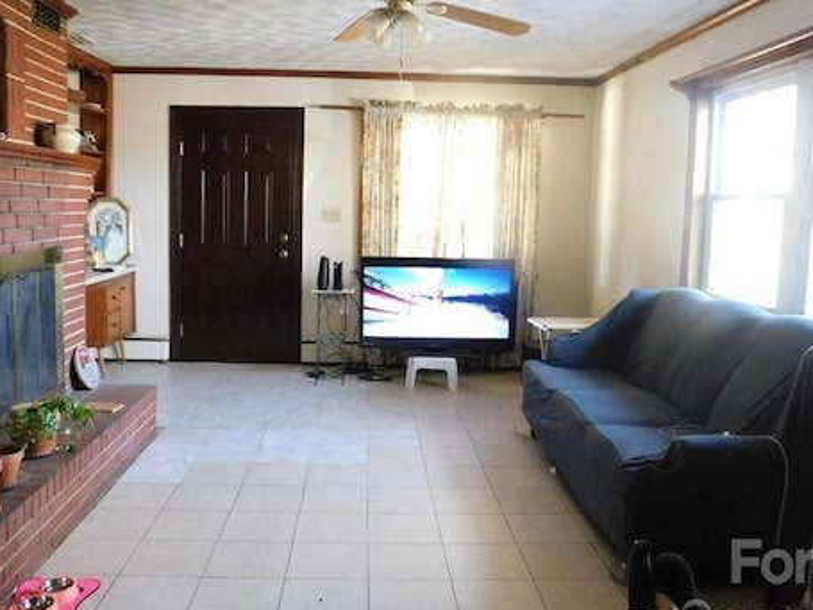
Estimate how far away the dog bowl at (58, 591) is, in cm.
230.4
